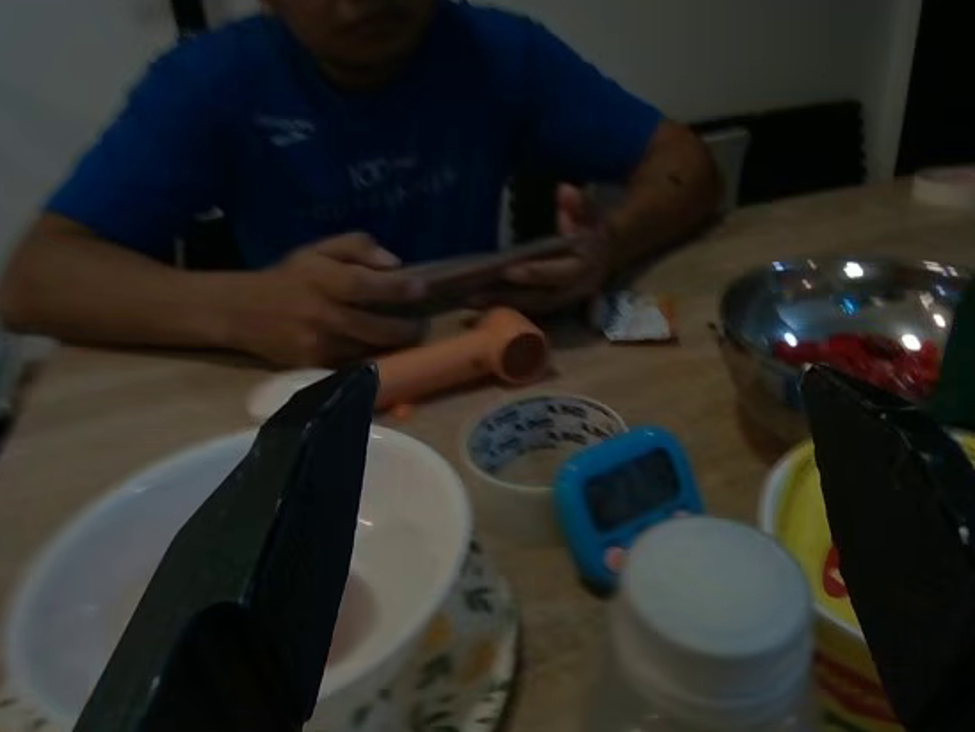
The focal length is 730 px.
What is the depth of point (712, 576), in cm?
15.0
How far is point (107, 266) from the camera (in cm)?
51.4
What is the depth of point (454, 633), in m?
0.252
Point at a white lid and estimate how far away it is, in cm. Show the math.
Location: (712, 620)
Opposite edges: (615, 610), (811, 629)
Size in the image = sqrt((811 - 615)^2 + (629 - 610)^2) = 197 px
Actual size: about 3.9 cm
Depth = focal length * actual size / size in the image = 730 * 3.9 / 197 = 14.5 cm
